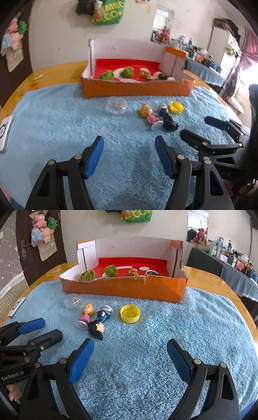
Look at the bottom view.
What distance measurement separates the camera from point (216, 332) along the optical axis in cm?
12.3

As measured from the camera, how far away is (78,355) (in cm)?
7.6

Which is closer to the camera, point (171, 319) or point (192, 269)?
point (171, 319)

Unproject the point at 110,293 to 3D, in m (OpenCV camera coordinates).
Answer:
(-0.035, -0.040, 0.186)

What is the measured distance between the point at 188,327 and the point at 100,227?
1.308 m

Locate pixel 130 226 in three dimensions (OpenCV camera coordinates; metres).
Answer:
(0.018, -0.955, 0.807)

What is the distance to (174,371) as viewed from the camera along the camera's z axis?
0.095m

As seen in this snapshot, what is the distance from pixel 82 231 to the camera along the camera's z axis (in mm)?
873

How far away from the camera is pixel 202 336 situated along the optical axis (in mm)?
122

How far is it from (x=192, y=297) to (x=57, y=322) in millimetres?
263

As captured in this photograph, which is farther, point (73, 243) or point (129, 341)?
point (73, 243)

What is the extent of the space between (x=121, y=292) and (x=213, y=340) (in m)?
0.174

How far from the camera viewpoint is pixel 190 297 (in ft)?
0.595

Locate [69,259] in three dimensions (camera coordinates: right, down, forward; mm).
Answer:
(-868, -803, 1154)

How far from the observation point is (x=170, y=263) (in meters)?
0.261

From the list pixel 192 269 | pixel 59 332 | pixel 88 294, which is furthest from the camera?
pixel 192 269

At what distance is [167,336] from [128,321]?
5.7 cm

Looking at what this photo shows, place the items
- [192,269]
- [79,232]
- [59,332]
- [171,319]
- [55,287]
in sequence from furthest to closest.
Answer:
[79,232] > [192,269] > [55,287] > [171,319] > [59,332]

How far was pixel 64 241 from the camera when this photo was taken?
0.947 m

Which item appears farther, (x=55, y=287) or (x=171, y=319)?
(x=55, y=287)

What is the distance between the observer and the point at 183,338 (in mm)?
123

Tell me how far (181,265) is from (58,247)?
1528 mm

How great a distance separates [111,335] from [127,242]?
294 millimetres
